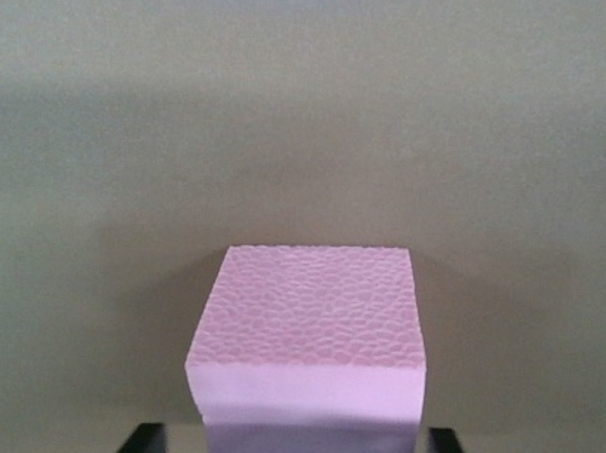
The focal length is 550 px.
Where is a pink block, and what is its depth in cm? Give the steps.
Position in the image: (305, 359)
Edges: (190, 386), (424, 386)
Span in pixels = 424 - 190 = 234 px
True span ≈ 5.8 cm
Depth = focal length · true span / span in pixels = 550 · 5.8 / 234 = 13.6 cm
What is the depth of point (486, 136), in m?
0.172
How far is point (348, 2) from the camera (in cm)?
15.5
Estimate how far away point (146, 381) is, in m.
0.222
